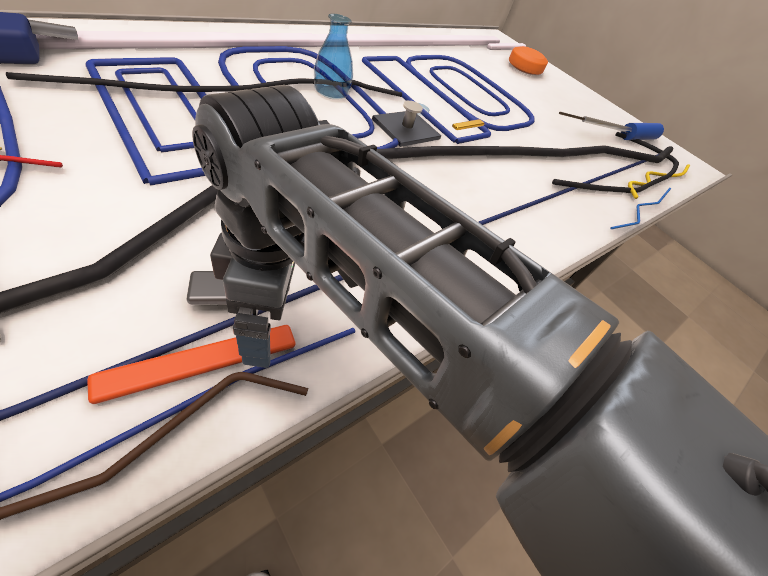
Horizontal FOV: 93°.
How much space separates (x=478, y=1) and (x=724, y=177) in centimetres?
207.7

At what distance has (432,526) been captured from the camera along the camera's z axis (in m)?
1.043

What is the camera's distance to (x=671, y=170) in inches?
42.83

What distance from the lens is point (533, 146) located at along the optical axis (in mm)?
996

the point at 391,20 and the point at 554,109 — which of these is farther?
the point at 391,20

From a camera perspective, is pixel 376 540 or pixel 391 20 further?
pixel 391 20

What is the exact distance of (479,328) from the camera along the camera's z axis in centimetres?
13.5

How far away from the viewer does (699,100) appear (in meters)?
2.015

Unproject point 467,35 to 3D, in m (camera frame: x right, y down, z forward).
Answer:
(0.320, -0.967, 1.395)

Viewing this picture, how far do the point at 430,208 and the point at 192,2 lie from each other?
202.7cm

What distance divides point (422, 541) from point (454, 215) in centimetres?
111.6

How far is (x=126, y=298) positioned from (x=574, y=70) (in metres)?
2.956

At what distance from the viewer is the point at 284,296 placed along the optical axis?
1.094 feet

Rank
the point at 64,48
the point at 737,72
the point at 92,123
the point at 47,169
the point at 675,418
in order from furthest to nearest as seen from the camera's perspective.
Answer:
the point at 737,72 > the point at 64,48 > the point at 92,123 > the point at 47,169 > the point at 675,418

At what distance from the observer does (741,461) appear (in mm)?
103

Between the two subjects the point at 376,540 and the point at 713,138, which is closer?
the point at 376,540

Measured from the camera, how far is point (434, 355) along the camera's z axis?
0.171 metres

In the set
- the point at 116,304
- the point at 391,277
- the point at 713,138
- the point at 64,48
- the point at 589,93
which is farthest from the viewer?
the point at 713,138

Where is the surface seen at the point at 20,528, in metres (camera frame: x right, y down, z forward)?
(-0.314, 0.208, 0.315)

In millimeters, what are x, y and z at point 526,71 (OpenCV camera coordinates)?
(520, -790, 1328)

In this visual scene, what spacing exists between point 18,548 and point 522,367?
444mm

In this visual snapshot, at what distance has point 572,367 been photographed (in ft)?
0.411

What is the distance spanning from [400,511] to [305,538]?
10.61 inches
